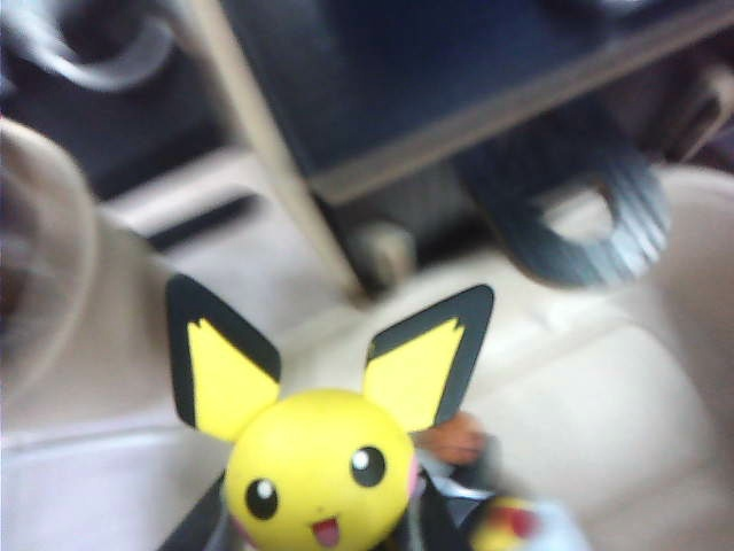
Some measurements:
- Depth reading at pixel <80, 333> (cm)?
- ~12.0 cm
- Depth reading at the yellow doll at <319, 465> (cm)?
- ~7.8 cm
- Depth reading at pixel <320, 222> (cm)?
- ~10.5 cm
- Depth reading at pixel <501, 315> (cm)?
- ~17.1 cm
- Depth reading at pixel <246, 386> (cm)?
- ~9.5 cm
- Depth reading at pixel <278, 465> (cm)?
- ~7.9 cm
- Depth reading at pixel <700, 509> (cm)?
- ~15.0 cm
